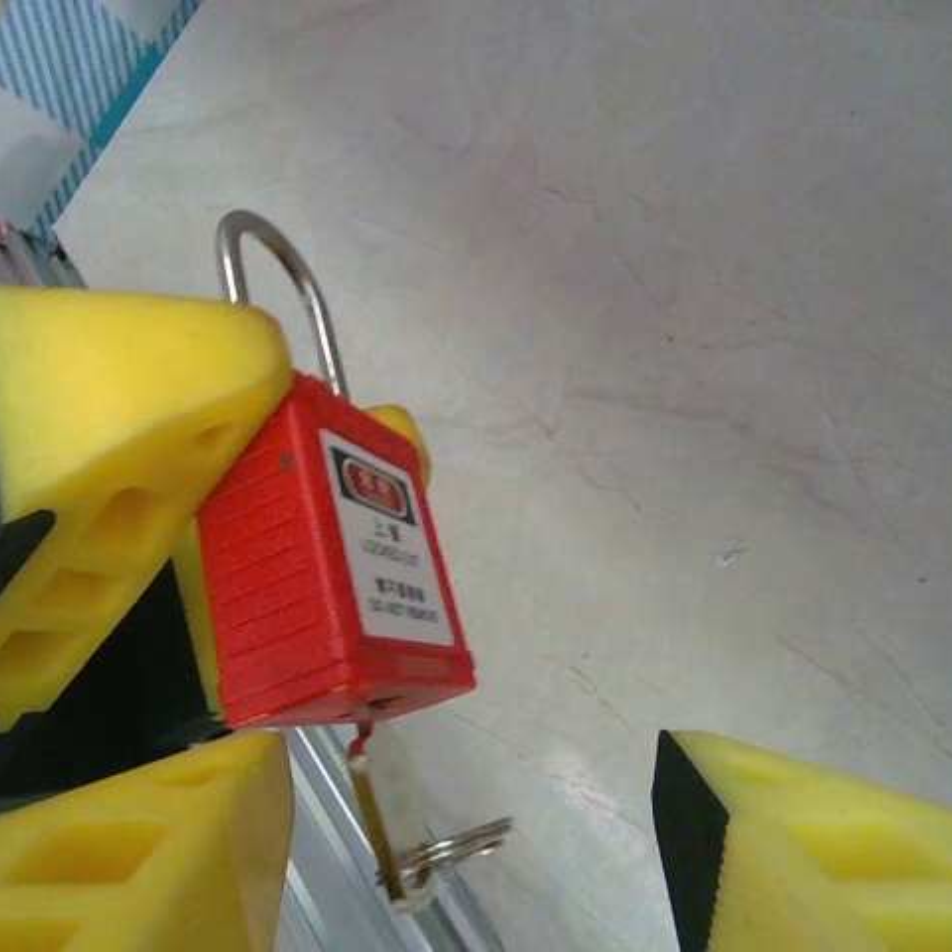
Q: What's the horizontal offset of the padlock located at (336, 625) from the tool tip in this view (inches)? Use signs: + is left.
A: 0.7
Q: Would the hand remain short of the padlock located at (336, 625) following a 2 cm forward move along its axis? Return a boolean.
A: false
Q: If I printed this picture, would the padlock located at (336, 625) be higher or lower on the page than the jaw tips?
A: higher
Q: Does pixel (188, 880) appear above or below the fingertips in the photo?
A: below
